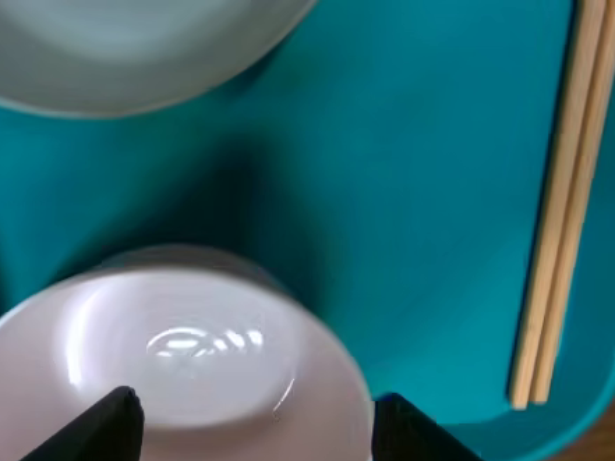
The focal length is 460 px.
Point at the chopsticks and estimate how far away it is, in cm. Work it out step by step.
Position in the image: (566, 209)
Edges: (543, 199), (586, 207)
Span in the image = √((586 − 543)² + (207 − 199)²) = 44 px
Physical span ≈ 1.5 cm
Depth = focal length × physical span ÷ span in the image = 460 × 1.5 ÷ 44 = 15.7 cm
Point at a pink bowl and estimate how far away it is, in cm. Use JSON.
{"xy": [161, 376], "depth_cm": 16.2}
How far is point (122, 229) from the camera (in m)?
0.156
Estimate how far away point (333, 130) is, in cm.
14.7
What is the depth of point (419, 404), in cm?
18.7
